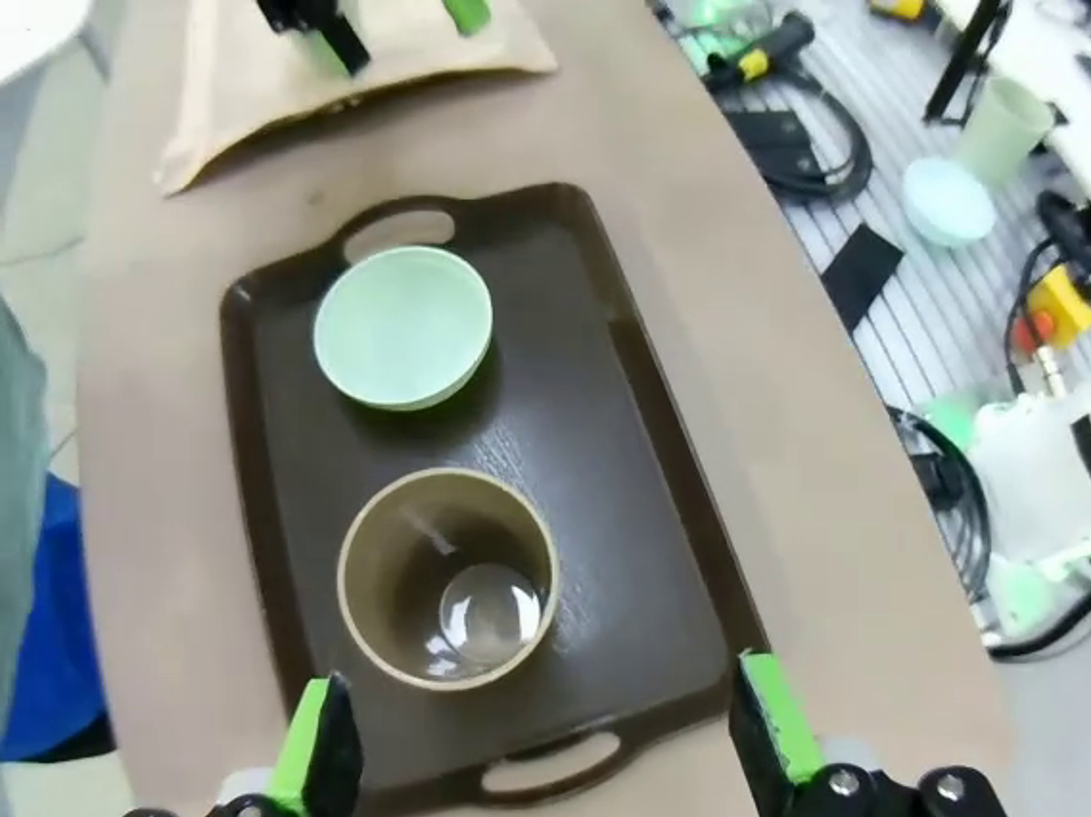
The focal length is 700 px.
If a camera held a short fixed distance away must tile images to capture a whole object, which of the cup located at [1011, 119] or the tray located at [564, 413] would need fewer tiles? the cup
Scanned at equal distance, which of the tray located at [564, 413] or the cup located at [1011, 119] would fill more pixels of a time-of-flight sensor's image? the tray
